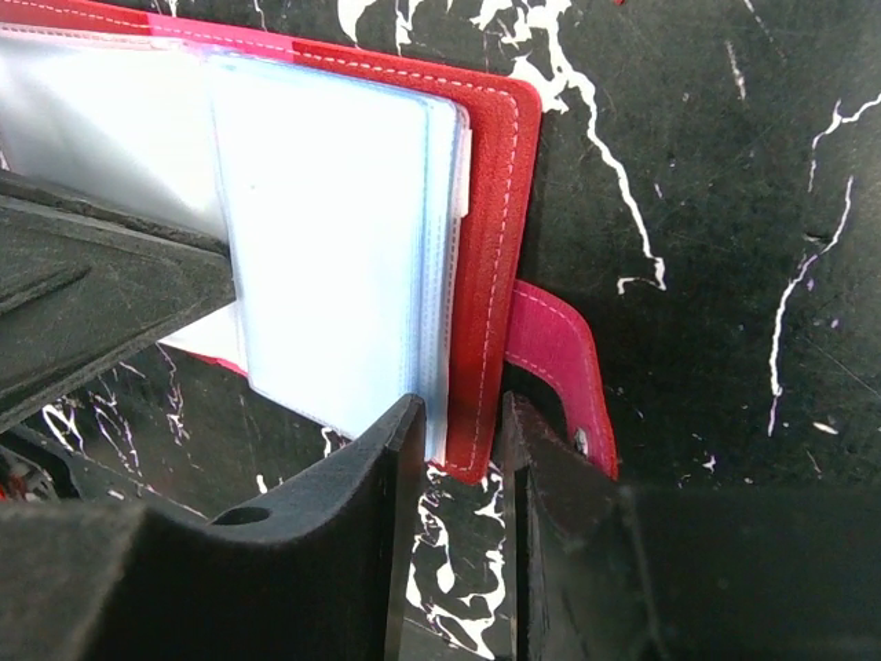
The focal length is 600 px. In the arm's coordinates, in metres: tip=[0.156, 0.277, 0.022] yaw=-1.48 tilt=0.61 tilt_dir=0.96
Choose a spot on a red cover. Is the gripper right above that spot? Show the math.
Red cover: at (500, 99)
Spot straight below the gripper: (465, 400)
Error right in the picture ≈ 0.008 m
Error up in the picture ≈ 0.073 m
Picture right, in the arm's axes = (cos(yaw), sin(yaw)) = (cos(-1.48), sin(-1.48)) = (0.091, -0.996)
Picture up, in the arm's axes = (-sin(yaw), cos(yaw)) = (0.996, 0.091)
Move = error right × picture right + error up × picture up = 0.008 × (0.091, -0.996) + 0.073 × (0.996, 0.091) = (0.073, -0.001) m
Target = tip + move = (0.156, 0.277) + (0.073, -0.001) = (0.229, 0.276) m
Length of the move = √(0.073² + (-0.001)²) = 0.073 m
Lined up (within 0.02 m)? 0.073 ≥ 0.02, so no
